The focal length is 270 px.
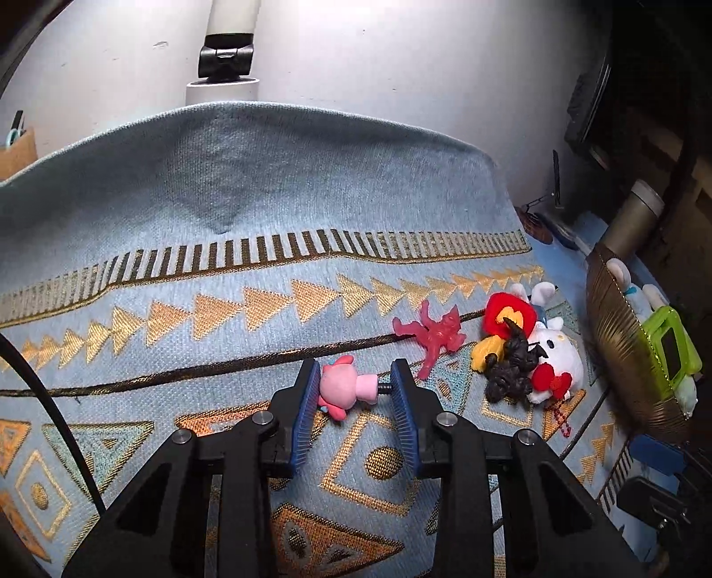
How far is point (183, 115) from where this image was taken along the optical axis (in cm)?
9.7

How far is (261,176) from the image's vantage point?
0.155 metres

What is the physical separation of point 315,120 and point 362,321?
0.126 metres

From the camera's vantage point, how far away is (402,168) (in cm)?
20.6

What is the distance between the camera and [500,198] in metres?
0.280

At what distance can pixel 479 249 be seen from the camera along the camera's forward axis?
251 mm

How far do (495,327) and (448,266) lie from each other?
7.9 cm

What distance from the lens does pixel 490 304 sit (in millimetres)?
169

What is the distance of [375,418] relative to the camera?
0.125 m

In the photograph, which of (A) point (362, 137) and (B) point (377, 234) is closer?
(A) point (362, 137)

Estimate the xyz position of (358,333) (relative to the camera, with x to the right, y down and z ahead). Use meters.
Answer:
(0.003, 0.021, 0.150)

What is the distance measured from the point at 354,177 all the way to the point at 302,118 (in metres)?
0.065

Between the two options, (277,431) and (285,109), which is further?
(285,109)

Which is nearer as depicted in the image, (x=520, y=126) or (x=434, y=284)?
(x=434, y=284)

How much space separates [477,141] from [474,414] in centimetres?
30.4

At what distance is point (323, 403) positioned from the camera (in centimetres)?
11.8

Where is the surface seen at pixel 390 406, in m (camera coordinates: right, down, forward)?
(0.019, 0.056, 0.131)

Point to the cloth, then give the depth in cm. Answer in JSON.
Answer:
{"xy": [267, 214], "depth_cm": 17.5}
